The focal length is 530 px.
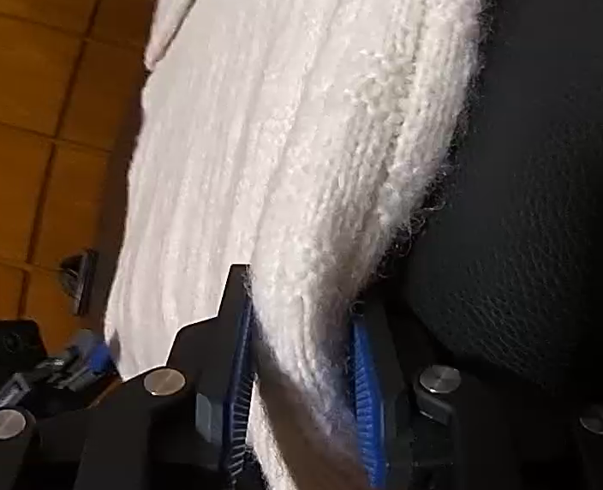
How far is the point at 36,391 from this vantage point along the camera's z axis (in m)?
0.351

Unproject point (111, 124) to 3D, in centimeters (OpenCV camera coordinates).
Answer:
(-58.2, -35.3, 151.0)

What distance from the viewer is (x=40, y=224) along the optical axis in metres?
1.334

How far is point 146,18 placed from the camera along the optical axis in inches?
65.26

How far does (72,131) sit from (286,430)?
154.2cm

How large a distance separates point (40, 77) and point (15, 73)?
8.3cm

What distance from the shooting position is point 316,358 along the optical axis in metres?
0.102

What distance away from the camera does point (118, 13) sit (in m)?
1.613

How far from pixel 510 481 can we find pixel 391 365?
33 millimetres

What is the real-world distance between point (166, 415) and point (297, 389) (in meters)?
0.030

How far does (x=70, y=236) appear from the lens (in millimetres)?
1368

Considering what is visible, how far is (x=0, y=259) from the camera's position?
1.254 meters

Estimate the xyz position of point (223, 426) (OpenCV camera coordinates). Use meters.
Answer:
(-0.012, 0.029, 0.080)

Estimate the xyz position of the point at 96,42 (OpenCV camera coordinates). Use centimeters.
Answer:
(-68.1, -64.5, 154.9)

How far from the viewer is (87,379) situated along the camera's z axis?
15.37 inches

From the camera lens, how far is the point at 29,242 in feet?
4.291

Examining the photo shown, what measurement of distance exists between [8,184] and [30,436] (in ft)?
4.827

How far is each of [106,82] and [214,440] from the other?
1.666 m
